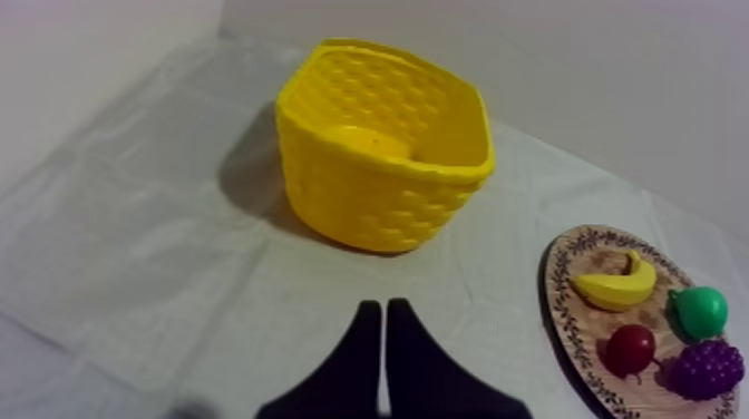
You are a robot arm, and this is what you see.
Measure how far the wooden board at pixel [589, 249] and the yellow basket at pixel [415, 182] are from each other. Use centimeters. Just about 28.4 centimeters.
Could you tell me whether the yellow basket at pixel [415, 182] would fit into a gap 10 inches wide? Yes
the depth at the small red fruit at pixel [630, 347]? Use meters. 0.328 meters from the camera.
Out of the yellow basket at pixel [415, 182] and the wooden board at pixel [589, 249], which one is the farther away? The wooden board, it's more distant.
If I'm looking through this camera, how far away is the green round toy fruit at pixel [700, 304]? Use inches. It's about 15.1 inches away.
